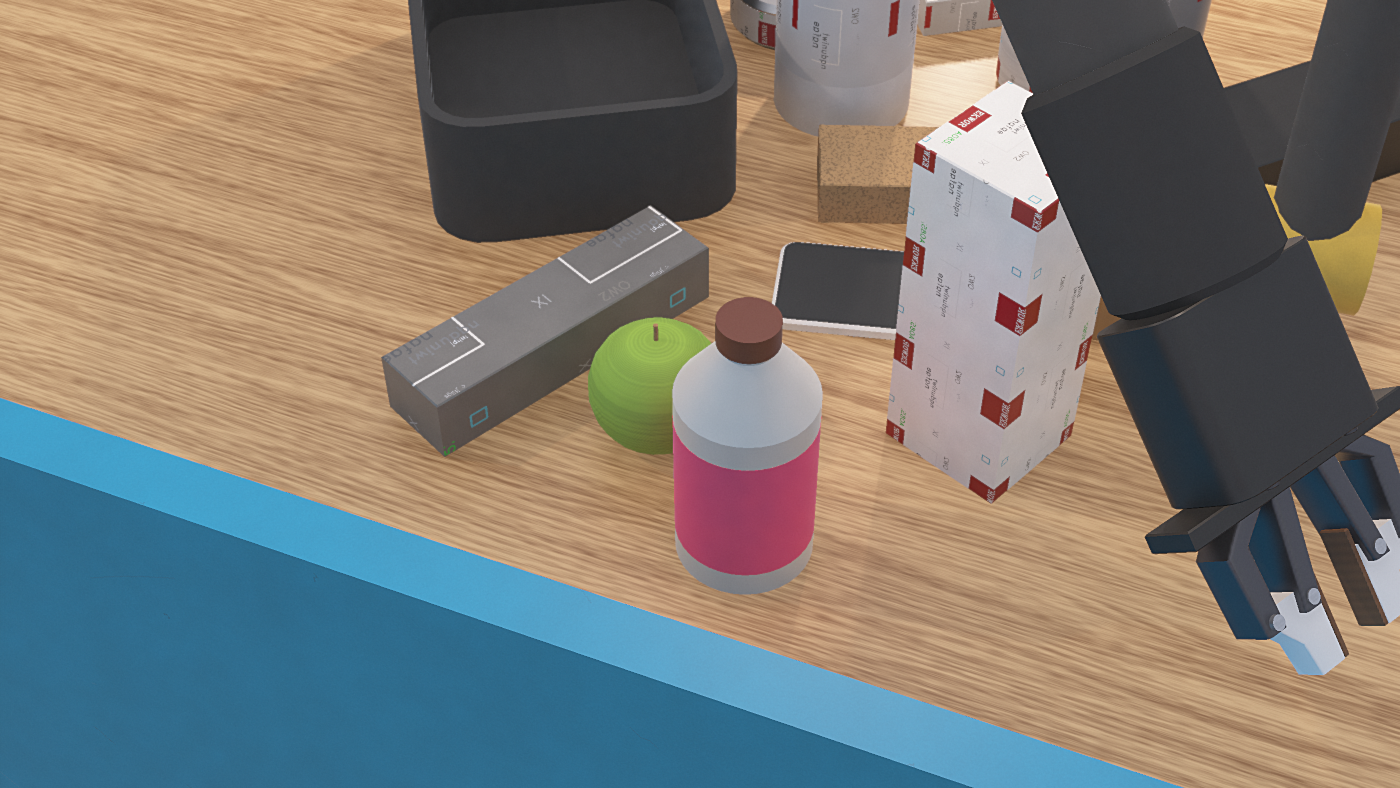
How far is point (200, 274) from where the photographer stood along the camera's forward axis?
3.434ft

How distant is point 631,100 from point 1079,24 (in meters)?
0.72

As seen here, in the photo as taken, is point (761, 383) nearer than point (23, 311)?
Yes

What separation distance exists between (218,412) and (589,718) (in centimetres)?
52.6

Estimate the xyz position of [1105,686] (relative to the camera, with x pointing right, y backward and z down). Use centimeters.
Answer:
(19.0, -84.1, 13.7)

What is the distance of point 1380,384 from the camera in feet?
3.22

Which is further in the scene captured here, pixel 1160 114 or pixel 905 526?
pixel 905 526

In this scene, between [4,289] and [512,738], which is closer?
[512,738]

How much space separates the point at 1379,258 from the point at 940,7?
33.2 centimetres

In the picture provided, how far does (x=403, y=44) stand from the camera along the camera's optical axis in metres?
1.21

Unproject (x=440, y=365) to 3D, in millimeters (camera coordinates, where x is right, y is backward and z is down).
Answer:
(-135, -937, -15)

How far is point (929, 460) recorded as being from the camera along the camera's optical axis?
93.9 cm

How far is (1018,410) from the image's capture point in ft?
2.89

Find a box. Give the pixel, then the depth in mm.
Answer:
(988, 303), 839 mm

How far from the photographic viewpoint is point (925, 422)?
36.37 inches

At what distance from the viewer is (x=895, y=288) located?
1.02 meters

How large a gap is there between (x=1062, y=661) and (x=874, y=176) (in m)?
0.34

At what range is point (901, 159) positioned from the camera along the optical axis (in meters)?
1.07
